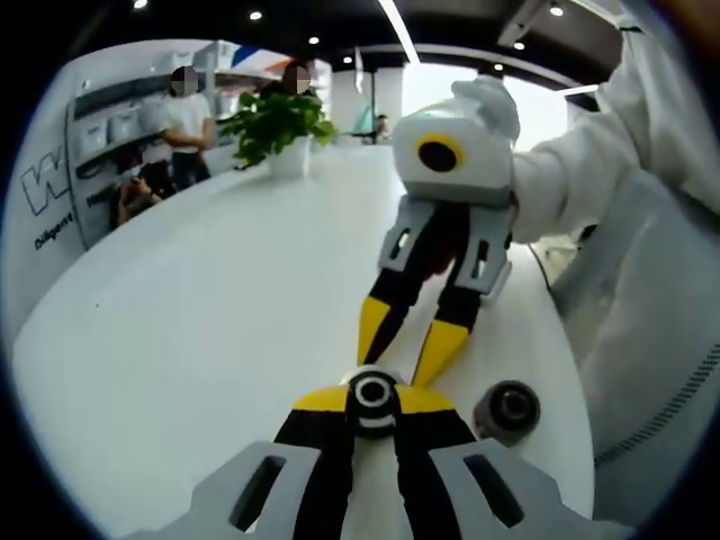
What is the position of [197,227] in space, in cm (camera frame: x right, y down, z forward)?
(-33.7, -9.5, 37.9)

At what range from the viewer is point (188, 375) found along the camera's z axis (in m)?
0.135

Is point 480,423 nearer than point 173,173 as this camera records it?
Yes

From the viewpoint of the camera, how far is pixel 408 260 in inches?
6.09

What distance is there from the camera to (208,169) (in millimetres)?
938

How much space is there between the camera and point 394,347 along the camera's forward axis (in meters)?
0.169

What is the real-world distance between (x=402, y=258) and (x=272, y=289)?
0.137m

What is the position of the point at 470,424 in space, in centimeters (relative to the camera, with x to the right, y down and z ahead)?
(6.3, 9.1, 11.5)

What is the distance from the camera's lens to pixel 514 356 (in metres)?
0.154

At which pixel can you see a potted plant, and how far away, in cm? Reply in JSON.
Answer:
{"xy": [277, 117], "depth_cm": 51.8}

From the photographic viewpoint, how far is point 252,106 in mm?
528

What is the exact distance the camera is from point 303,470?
0.046 metres

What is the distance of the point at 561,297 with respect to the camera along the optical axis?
20.6 cm

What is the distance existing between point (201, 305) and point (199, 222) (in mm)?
311

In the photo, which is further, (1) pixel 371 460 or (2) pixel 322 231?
(2) pixel 322 231

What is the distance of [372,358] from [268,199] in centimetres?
46.3

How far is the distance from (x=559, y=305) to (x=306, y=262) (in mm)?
298

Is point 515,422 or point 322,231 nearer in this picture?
point 515,422
